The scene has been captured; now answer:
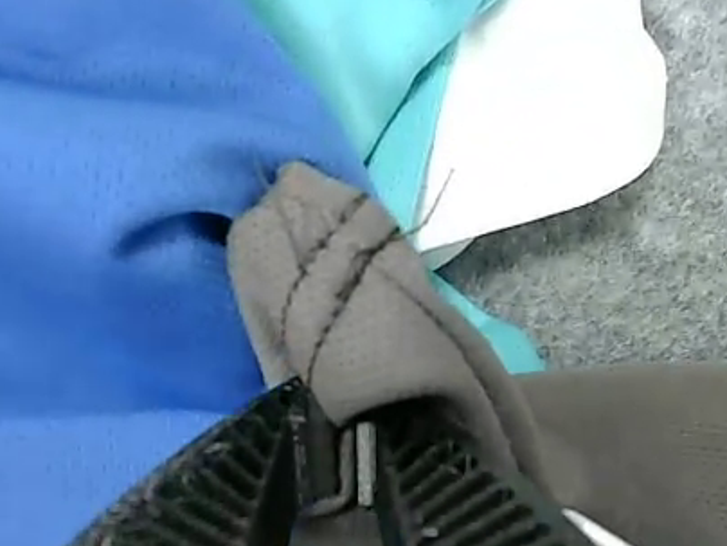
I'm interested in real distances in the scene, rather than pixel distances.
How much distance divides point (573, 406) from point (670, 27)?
0.076 m

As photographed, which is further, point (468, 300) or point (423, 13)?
point (468, 300)

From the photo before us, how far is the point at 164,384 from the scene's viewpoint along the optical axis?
0.447 feet

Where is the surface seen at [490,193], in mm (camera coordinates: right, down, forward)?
(22, -14, 144)

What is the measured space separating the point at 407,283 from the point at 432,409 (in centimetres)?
1.9

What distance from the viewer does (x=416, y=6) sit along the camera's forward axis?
130mm

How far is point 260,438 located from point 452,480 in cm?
2.7

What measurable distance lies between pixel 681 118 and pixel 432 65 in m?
0.057

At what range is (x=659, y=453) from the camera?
5.70 inches

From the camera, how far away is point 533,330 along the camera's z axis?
0.169m

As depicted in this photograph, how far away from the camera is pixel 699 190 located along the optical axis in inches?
6.47

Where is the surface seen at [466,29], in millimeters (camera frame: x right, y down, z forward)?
(18, -42, 139)

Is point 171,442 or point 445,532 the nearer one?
point 445,532

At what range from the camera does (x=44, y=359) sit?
0.132m

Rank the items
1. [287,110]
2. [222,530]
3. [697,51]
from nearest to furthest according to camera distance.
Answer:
[222,530], [287,110], [697,51]

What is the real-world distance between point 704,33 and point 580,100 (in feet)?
0.123

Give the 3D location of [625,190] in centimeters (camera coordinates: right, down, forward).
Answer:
(5.3, -1.7, 16.4)

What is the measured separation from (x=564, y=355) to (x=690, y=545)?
0.137ft

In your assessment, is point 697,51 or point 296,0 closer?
point 296,0

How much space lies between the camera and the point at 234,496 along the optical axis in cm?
9.8

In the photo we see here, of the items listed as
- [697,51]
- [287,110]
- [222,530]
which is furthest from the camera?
[697,51]

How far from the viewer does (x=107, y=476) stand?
5.32 inches

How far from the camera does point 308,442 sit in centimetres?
12.1
